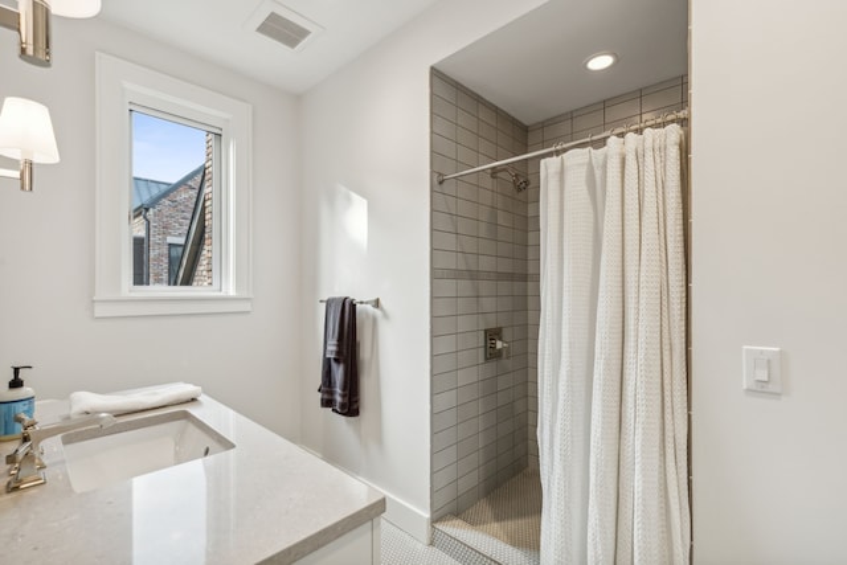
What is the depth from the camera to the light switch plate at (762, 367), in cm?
97.7
